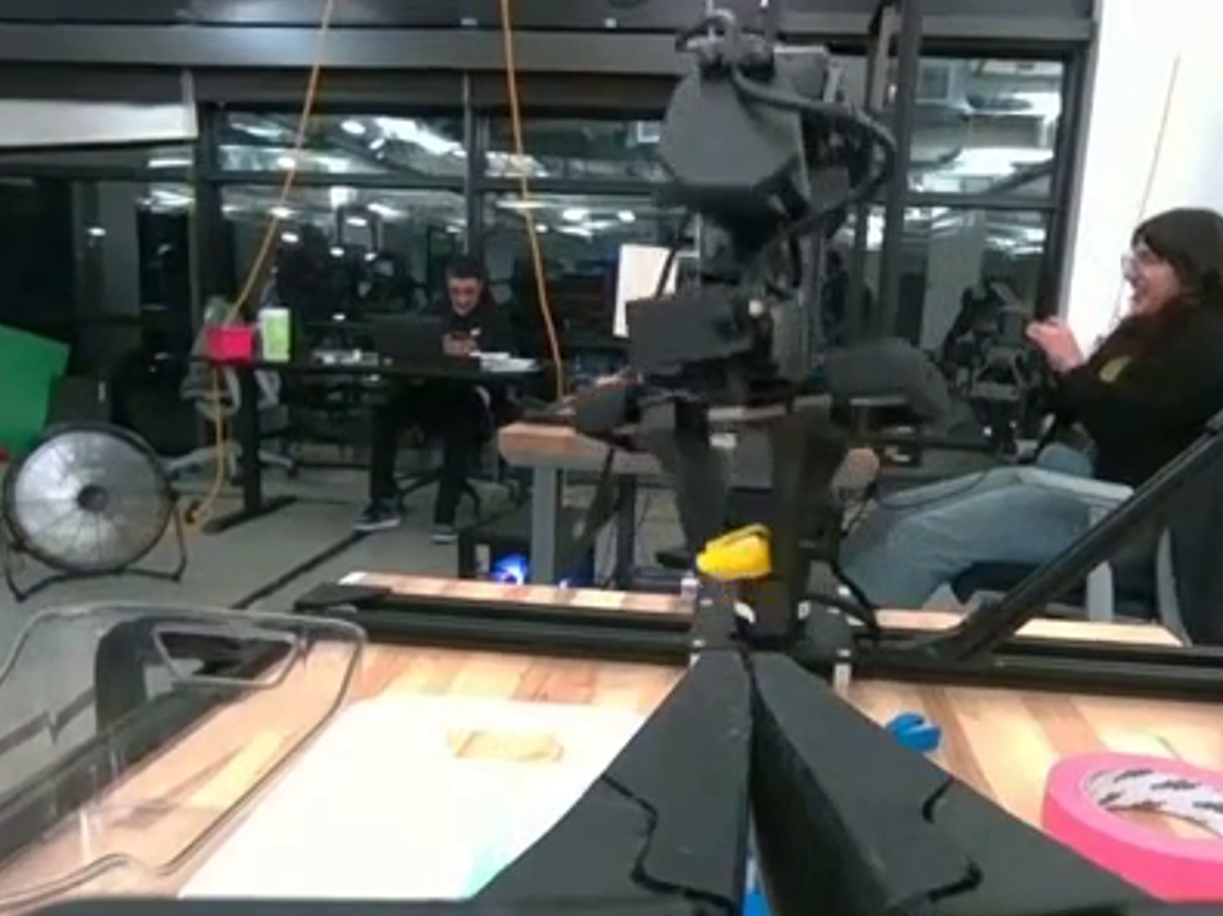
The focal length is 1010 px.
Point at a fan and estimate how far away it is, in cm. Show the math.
Pixel: (88, 493)
Edges: (0, 517), (175, 496)
Size in pixels = sqrt((175 - 0)^2 + (517 - 496)^2) = 176 px
True size ≈ 57.7 cm
Distance = focal length * true size / size in pixels = 1010 * 57.7 / 176 = 331.1 cm
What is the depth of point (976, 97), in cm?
404.9
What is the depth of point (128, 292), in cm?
459.6
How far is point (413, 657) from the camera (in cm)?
76.7
